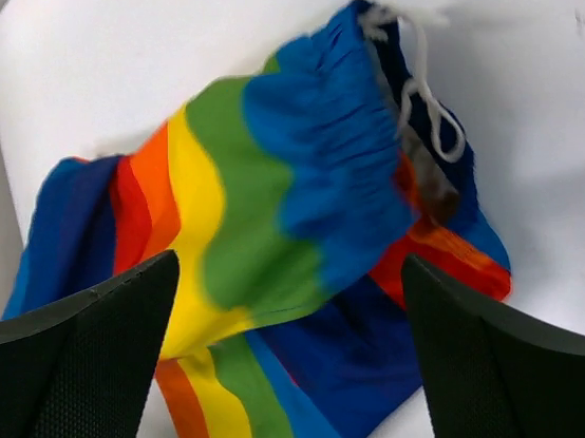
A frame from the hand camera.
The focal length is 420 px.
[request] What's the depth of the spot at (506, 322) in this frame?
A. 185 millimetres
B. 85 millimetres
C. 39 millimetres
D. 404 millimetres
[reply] B
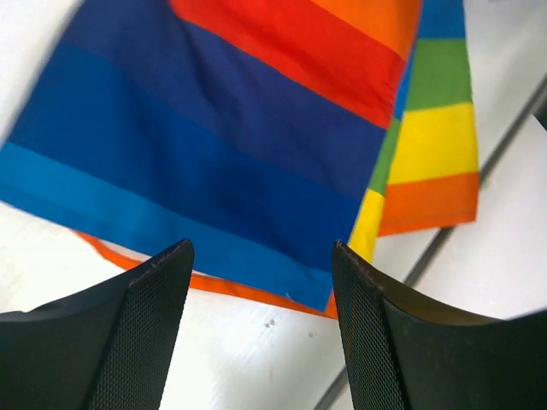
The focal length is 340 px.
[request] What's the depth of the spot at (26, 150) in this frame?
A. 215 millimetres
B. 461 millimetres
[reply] A
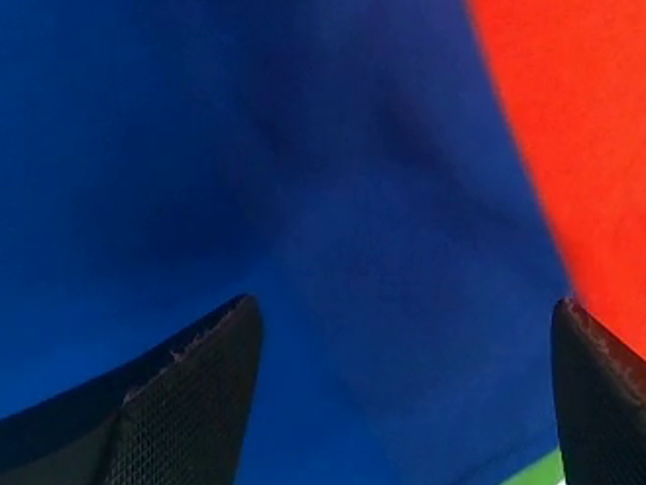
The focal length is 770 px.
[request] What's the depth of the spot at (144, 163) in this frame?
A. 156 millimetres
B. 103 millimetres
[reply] A
